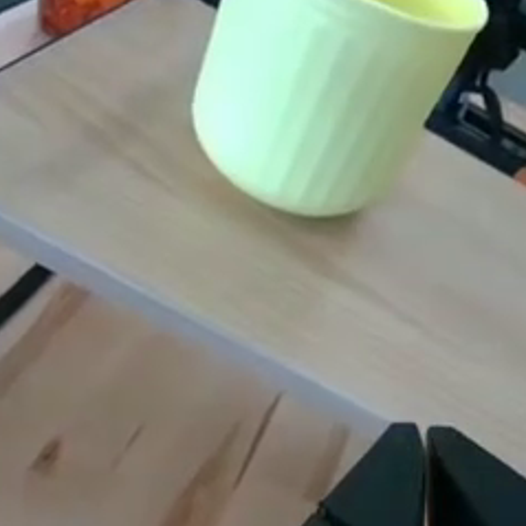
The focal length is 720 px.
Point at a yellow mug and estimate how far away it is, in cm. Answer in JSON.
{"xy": [351, 14], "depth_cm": 21.4}
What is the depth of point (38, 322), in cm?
39.5
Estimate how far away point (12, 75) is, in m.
0.268
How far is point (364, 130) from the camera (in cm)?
24.8
